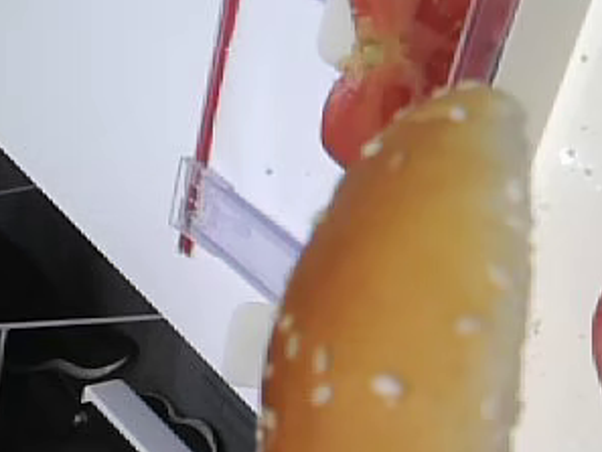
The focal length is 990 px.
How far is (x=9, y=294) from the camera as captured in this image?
6.001ft

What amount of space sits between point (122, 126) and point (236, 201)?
116mm

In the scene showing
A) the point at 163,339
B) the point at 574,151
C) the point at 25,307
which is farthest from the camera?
the point at 163,339

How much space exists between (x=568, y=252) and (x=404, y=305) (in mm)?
264

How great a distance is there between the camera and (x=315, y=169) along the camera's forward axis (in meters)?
0.436

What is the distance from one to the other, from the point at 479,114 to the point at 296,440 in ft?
0.108

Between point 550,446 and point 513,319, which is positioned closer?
point 513,319

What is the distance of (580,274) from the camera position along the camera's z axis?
12.91 inches

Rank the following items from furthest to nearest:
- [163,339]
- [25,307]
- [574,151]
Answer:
[163,339]
[25,307]
[574,151]

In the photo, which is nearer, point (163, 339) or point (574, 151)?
point (574, 151)

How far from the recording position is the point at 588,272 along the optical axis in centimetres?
32.5

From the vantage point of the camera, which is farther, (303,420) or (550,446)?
(550,446)

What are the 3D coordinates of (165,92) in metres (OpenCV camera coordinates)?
(-0.070, -0.069, 0.525)

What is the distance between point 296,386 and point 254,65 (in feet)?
1.285

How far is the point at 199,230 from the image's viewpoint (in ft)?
1.648

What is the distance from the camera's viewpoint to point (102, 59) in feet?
1.881

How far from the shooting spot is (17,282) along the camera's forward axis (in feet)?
6.009

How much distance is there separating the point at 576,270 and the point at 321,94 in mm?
149

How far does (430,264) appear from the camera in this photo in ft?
0.264

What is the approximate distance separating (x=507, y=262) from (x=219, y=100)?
0.416 meters

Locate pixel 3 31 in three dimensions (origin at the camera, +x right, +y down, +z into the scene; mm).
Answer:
(-193, -126, 671)

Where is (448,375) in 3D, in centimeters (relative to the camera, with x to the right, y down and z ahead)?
(1.2, 1.2, 7.8)

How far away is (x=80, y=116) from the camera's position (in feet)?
1.976
